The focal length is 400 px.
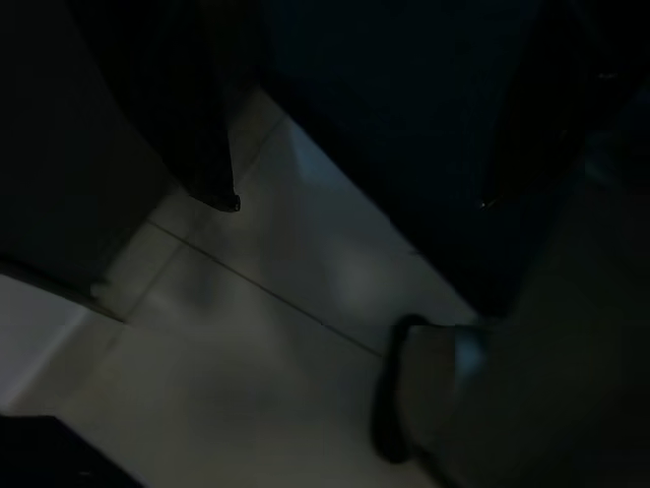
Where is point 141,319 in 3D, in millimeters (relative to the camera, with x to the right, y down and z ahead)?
(-310, 114, 676)

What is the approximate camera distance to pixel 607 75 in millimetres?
68

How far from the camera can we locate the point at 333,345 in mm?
647

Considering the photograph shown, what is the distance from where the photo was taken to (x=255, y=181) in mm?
753

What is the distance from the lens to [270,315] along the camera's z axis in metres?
0.666

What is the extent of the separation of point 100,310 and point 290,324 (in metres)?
0.288

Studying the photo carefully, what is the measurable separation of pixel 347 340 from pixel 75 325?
15.50 inches

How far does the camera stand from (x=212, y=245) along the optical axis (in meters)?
0.712

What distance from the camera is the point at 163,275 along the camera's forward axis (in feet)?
2.272

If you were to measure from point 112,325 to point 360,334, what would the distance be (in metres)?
0.382

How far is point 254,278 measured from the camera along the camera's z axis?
68.2 centimetres

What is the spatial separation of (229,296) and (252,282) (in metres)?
0.046

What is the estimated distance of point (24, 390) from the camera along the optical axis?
50.7 centimetres

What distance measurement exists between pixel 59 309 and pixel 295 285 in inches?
13.23

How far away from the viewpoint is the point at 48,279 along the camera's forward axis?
521mm

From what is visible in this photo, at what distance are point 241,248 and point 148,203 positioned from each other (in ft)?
0.553

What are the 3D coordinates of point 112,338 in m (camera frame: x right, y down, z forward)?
(-0.329, 0.132, 0.617)

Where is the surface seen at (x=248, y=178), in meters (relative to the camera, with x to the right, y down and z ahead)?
(-0.145, -0.138, 0.753)
